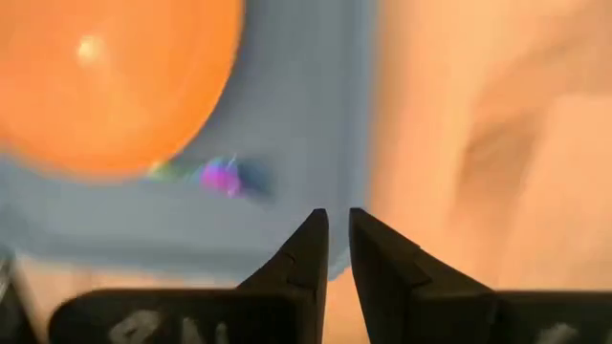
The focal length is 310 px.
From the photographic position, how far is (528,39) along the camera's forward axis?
7.13 inches

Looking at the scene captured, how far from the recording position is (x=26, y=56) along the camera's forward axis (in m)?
0.221

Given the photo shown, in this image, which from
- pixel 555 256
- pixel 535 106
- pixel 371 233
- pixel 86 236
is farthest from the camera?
pixel 86 236

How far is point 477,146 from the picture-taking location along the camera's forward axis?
207 millimetres

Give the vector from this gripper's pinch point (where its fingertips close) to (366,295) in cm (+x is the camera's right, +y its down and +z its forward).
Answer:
(0.6, 1.5, -2.4)

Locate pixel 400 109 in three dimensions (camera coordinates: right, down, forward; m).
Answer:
(0.063, -0.042, 0.205)

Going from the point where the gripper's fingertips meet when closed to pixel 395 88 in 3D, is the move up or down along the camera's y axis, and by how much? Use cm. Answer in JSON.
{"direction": "up", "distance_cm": 7.3}

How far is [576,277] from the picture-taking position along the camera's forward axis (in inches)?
9.12

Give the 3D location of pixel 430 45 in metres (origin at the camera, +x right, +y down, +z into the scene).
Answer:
(0.077, -0.078, 0.189)

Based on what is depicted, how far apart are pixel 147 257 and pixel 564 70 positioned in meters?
0.341

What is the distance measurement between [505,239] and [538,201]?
3.6 cm

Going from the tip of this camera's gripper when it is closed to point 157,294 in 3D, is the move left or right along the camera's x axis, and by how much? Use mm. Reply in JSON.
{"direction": "left", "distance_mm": 27}

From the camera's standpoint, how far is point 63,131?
223 mm

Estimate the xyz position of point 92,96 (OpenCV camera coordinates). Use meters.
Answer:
(-0.154, -0.055, 0.222)

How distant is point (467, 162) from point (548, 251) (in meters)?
0.096

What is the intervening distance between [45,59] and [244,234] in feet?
0.633

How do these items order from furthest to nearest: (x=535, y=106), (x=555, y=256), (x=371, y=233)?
(x=555, y=256)
(x=535, y=106)
(x=371, y=233)

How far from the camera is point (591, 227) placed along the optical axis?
21.6 cm

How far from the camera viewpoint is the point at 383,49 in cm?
19.3

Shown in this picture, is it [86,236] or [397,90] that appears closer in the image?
[397,90]

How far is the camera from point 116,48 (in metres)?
0.210

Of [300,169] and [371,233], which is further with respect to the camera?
[300,169]

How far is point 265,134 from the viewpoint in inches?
8.82

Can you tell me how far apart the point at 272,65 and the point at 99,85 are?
4.96 inches

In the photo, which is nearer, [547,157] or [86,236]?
[547,157]

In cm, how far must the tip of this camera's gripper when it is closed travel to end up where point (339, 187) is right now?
12.2

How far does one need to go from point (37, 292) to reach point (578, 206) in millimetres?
484
